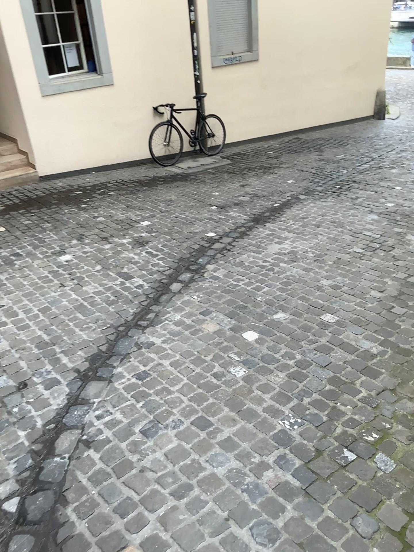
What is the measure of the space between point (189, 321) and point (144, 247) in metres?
1.40

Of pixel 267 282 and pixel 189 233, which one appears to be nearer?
pixel 267 282

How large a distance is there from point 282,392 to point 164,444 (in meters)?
0.66

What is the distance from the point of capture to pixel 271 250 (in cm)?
414

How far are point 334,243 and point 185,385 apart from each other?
2336 millimetres

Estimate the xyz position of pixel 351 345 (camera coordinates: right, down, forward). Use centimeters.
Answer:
(86, 45, 272)

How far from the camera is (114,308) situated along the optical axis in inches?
131

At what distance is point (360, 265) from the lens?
3742mm

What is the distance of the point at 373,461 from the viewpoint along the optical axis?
1.89 meters

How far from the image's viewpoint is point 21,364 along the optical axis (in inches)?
107

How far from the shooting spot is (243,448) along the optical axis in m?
2.01

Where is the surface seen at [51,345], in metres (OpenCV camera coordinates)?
(-0.98, 0.47, 2.90)

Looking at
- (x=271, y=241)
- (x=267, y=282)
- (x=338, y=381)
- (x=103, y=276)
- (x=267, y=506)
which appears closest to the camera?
(x=267, y=506)

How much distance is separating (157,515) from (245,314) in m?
1.60

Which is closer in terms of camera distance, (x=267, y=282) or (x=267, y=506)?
(x=267, y=506)

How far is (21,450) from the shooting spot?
2.11 meters

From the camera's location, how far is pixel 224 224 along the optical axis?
4.73 metres

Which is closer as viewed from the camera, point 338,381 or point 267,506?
point 267,506

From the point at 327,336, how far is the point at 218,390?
2.75ft

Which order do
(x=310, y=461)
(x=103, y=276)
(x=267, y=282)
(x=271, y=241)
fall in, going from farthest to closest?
(x=271, y=241) > (x=103, y=276) > (x=267, y=282) > (x=310, y=461)

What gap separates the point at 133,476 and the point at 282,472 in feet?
2.02

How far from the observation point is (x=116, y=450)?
6.75 ft

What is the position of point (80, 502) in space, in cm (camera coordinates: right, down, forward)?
(-50, 93, 183)
